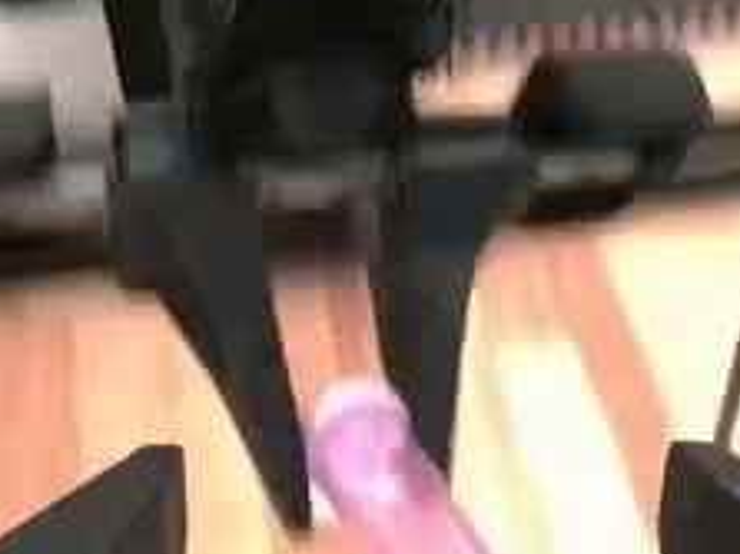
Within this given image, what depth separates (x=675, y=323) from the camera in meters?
0.608

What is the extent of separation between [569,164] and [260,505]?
30.7cm

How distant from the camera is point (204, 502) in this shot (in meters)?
0.526

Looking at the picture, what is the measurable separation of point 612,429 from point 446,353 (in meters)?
0.329

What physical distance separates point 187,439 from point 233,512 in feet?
0.185

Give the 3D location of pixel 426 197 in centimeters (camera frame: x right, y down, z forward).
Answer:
(1.3, -1.8, 24.6)

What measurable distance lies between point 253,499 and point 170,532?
1.444 feet

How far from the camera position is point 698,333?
23.61 inches

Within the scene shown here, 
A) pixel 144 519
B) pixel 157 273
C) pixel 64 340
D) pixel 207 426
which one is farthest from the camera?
pixel 64 340

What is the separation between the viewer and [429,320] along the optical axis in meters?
0.244

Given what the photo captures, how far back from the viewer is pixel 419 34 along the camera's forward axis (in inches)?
9.69

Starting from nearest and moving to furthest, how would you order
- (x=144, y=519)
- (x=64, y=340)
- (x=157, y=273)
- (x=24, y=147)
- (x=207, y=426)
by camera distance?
1. (x=144, y=519)
2. (x=24, y=147)
3. (x=157, y=273)
4. (x=207, y=426)
5. (x=64, y=340)

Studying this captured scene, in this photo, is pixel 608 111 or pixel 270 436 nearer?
pixel 270 436

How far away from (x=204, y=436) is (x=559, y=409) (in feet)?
0.606

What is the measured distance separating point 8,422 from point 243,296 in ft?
1.280

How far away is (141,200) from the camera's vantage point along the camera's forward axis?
0.739ft

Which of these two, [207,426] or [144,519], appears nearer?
[144,519]

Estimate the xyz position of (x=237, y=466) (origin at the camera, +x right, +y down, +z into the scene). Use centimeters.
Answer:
(-6.7, 9.6, 54.2)

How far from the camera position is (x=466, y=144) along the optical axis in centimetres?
25.4

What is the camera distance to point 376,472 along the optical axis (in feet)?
0.718

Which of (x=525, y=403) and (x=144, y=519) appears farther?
(x=525, y=403)

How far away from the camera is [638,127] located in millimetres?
253

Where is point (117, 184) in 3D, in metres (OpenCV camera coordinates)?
(-0.054, -0.020, 0.229)
